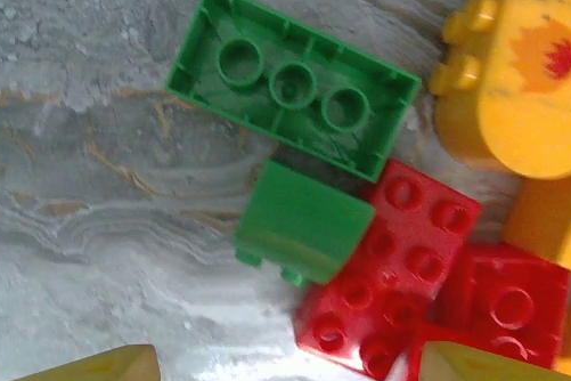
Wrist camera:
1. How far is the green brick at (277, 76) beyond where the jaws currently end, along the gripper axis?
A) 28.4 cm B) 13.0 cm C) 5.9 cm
C)
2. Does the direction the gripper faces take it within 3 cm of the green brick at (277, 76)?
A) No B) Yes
A)
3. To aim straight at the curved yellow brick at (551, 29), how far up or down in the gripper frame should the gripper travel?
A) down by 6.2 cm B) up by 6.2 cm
B)
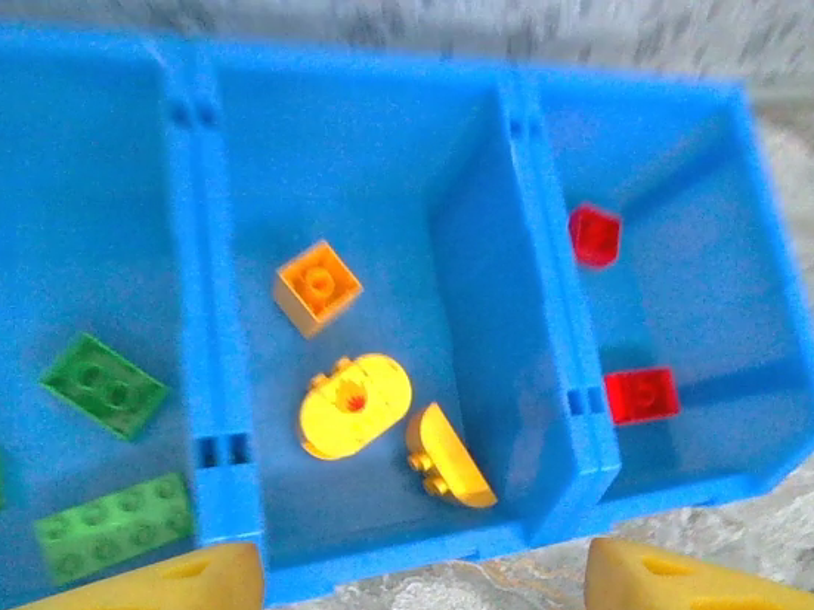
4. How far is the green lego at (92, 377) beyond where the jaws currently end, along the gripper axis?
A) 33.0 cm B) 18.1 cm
B)
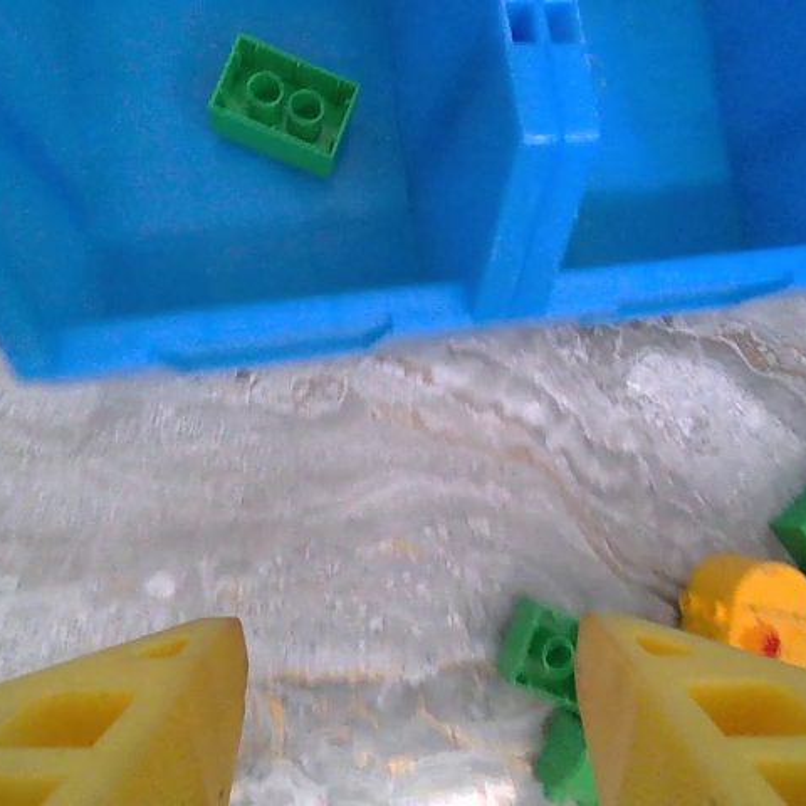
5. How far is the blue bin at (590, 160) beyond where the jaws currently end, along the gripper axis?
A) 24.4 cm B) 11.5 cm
B)
